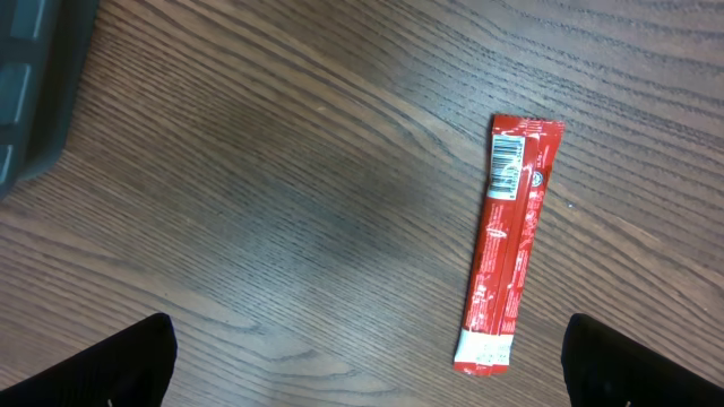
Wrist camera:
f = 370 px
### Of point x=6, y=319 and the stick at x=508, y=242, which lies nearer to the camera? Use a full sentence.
Depth-wise, of point x=6, y=319 and the stick at x=508, y=242, the nearer is the stick at x=508, y=242.

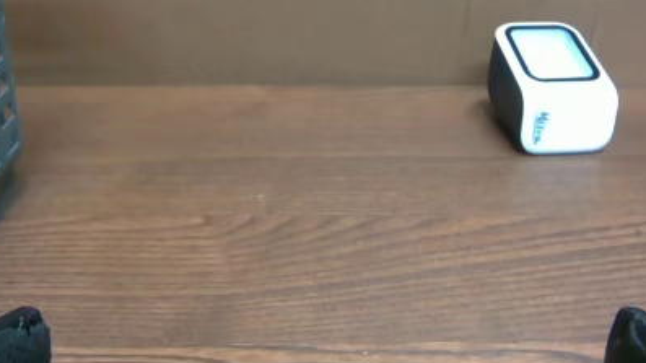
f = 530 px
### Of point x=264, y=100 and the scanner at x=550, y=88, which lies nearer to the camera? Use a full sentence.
Depth-wise, of point x=264, y=100 and the scanner at x=550, y=88, the nearer is the scanner at x=550, y=88.

